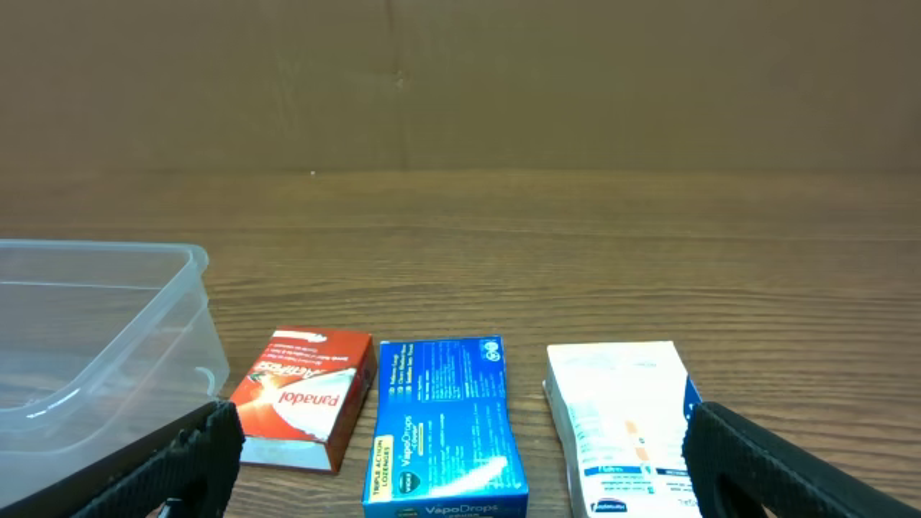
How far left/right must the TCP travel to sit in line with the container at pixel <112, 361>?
16.7cm left
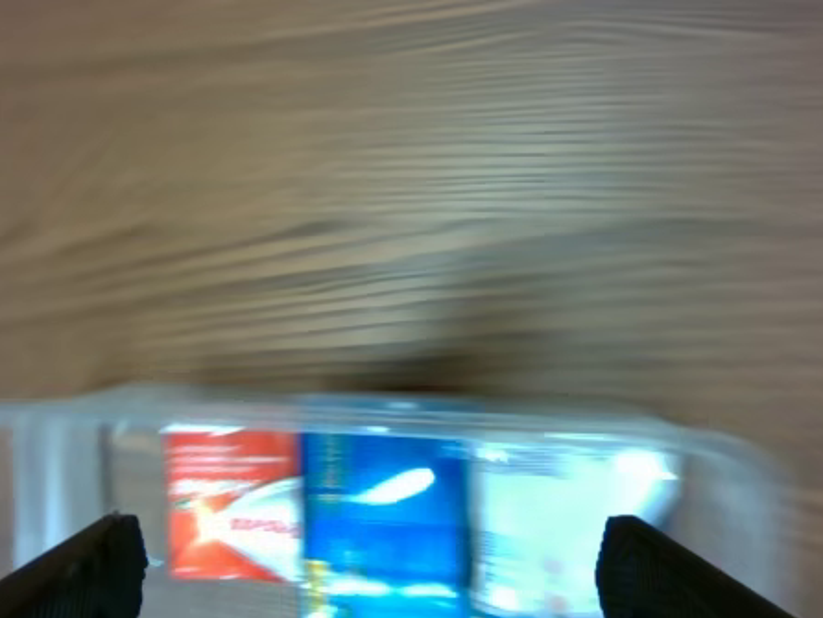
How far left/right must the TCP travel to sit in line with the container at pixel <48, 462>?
19.3cm left
